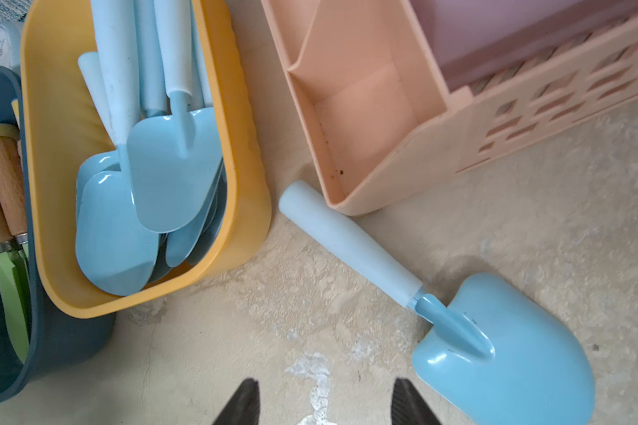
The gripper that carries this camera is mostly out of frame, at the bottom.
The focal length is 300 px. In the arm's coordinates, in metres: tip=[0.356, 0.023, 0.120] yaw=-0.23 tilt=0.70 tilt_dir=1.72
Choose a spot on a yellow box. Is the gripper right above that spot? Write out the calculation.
Yellow box: at (64, 130)
Spot straight below the gripper: (376, 346)
Error right in the image: about -0.241 m
Error up in the image: about 0.151 m
Image right, in the arm's axes = (cos(yaw), sin(yaw)) = (cos(-0.23), sin(-0.23)) = (0.974, -0.228)
Image up, in the arm's axes = (-sin(yaw), cos(yaw)) = (0.228, 0.974)
Move = error right * image right + error up * image up = -0.241 * (0.974, -0.228) + 0.151 * (0.228, 0.974) = (-0.200, 0.202) m
New position = tip + move = (0.356, 0.023) + (-0.200, 0.202) = (0.156, 0.225) m
Length of the move = sqrt((-0.200)^2 + 0.202^2) = 0.284 m
Lined up (within 0.02 m)? 0.284 >= 0.02, so no
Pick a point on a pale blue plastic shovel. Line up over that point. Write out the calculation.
Pale blue plastic shovel: at (497, 356)
Spot straight below the gripper: (376, 346)
Error right in the image: about 0.066 m
Error up in the image: about 0.001 m
Image right, in the arm's axes = (cos(yaw), sin(yaw)) = (cos(-0.23), sin(-0.23)) = (0.974, -0.228)
Image up, in the arm's axes = (-sin(yaw), cos(yaw)) = (0.228, 0.974)
Move = error right * image right + error up * image up = 0.066 * (0.974, -0.228) + 0.001 * (0.228, 0.974) = (0.065, -0.014) m
New position = tip + move = (0.356, 0.023) + (0.065, -0.014) = (0.421, 0.009) m
Length of the move = sqrt(0.065^2 + (-0.014)^2) = 0.066 m
Lined up before the move (within 0.02 m)? 0.066 >= 0.02, so no
